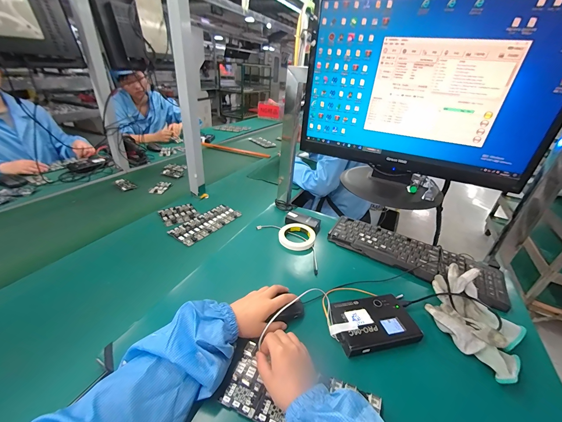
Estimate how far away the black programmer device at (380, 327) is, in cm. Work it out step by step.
Endpoints: (335, 336), (412, 319)
Real span ≈ 15.5 cm
Apparent span = √((412 - 335)² + (336 - 319)²) = 79 px
Focal length ≈ 250 px
Distance from the camera = focal length · real span / apparent span = 250 · 15.5 / 79 = 49.1 cm
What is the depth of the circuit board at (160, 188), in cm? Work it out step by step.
Endpoints: (148, 191), (172, 183)
Real span ≈ 10.3 cm
Apparent span = √((172 - 148)² + (191 - 183)²) = 25 px
Distance from the camera = focal length · real span / apparent span = 250 · 10.3 / 25 = 103.0 cm
